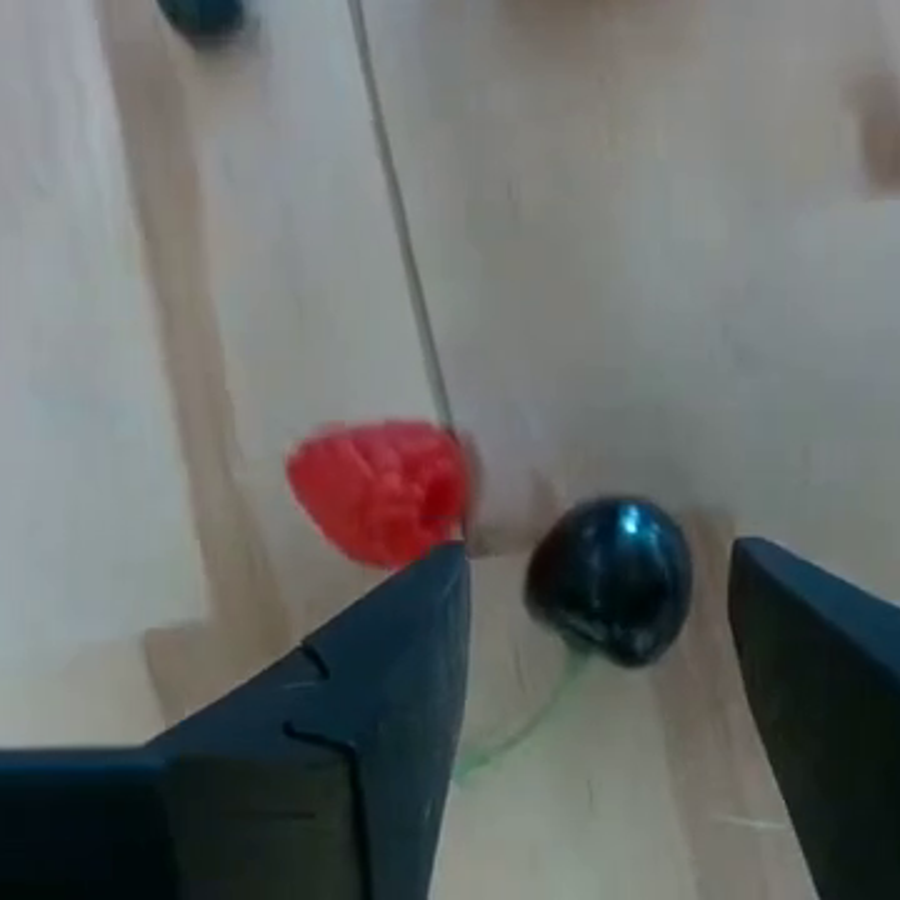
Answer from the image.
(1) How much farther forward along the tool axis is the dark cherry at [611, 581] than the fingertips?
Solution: 6 millimeters
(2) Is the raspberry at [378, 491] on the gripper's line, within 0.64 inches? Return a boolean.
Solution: false
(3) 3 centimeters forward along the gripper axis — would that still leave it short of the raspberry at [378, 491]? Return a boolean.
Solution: false
